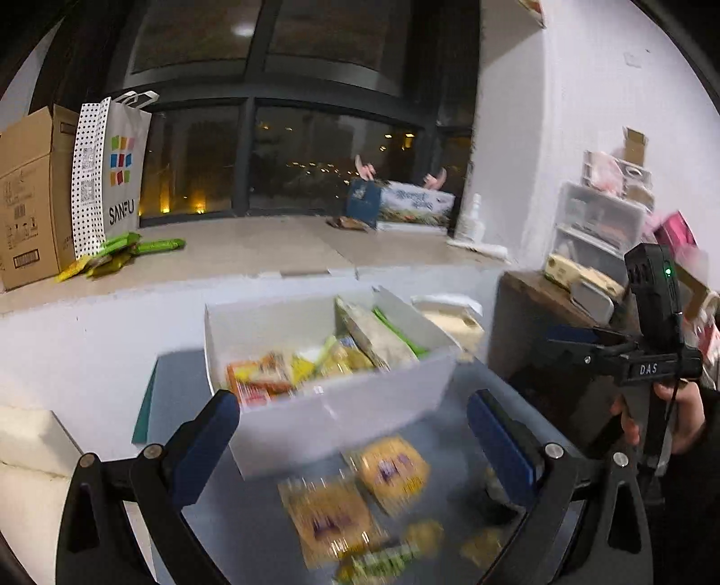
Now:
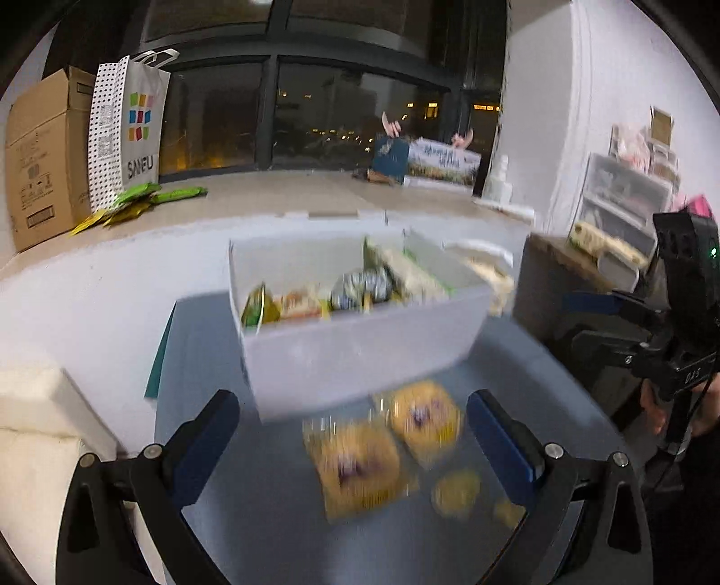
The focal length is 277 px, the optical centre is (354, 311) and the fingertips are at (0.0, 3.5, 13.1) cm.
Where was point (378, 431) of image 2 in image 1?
[348, 488]
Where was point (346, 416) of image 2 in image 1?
[319, 473]
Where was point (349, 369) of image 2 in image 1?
[323, 431]
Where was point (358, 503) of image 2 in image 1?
[332, 551]
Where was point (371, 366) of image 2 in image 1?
[342, 426]
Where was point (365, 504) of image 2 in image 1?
[338, 552]
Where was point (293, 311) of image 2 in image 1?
[267, 378]
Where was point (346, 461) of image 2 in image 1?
[320, 517]
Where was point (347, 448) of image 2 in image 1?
[320, 505]
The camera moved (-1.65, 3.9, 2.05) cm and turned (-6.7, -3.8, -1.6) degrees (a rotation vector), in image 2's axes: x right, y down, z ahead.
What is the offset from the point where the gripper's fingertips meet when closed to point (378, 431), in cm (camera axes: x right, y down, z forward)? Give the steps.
Same point in image 1: (348, 488)
Lens distortion: too large to triangulate
Depth ≈ 24.5 cm
Right of the camera ≈ 2.2 cm
Down from the camera ≈ 11.4 cm
From the fingertips = (right, down, depth) − fingertips = (2.2, 11.4, 24.5) − (0.0, 3.5, 13.1) = (2.2, 7.9, 11.4) cm
Is that point where the fingertips would close? no
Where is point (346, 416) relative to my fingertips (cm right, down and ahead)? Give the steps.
Same point in image 1: (319, 473)
Lens distortion: too large to triangulate
Depth ≈ 27.4 cm
Right of the camera ≈ -0.9 cm
Down from the camera ≈ 10.9 cm
From the fingertips = (right, down, depth) − fingertips = (-0.9, 10.9, 27.4) − (0.0, 3.5, 13.1) = (-0.9, 7.4, 14.3) cm
Is that point where the fingertips would close? no
